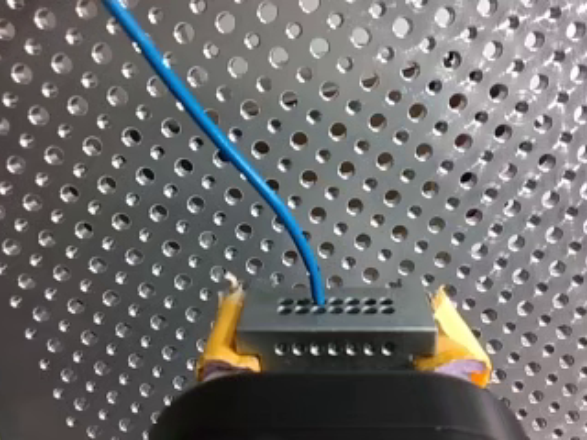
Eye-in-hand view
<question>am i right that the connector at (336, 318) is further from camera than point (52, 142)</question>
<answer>no</answer>
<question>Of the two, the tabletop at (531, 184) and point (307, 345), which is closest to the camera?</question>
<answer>point (307, 345)</answer>
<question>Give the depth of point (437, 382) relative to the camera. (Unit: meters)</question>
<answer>0.088 meters</answer>
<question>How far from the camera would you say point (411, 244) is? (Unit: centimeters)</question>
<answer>29.3 centimeters</answer>
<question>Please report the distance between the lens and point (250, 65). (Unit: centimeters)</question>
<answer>26.8 centimeters</answer>
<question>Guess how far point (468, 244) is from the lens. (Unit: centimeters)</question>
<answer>29.2 centimeters</answer>
